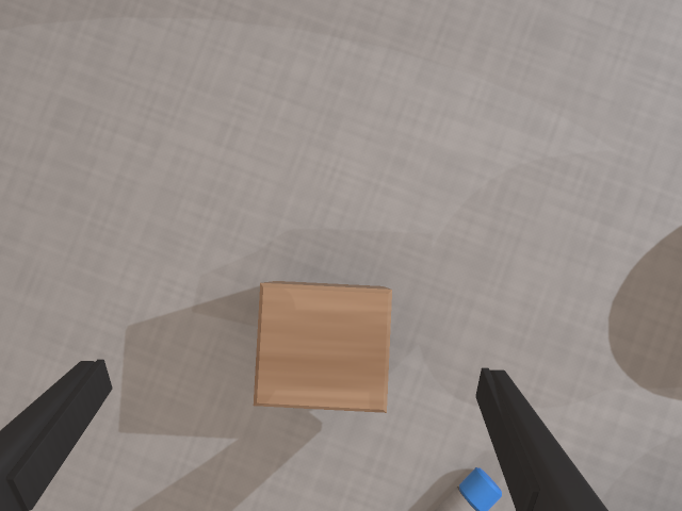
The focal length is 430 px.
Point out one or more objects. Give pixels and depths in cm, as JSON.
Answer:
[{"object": "block", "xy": [323, 346], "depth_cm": 13.1}]

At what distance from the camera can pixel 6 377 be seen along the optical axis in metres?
0.165

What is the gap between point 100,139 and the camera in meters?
0.168

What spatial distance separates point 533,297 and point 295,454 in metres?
0.107

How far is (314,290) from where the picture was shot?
132 millimetres

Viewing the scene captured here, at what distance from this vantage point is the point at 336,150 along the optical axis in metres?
0.167

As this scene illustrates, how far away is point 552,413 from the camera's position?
16.3cm

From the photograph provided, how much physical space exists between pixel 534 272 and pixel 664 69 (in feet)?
0.305

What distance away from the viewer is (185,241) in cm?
16.6

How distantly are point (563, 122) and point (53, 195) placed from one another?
197 millimetres

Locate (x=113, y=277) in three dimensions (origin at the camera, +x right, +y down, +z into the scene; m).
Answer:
(-0.087, 0.008, 0.166)

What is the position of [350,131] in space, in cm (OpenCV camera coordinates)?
(0.3, -4.8, 16.7)

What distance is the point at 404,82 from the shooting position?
0.168m

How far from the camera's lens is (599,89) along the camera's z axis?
0.548 ft

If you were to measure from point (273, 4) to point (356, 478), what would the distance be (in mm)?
184
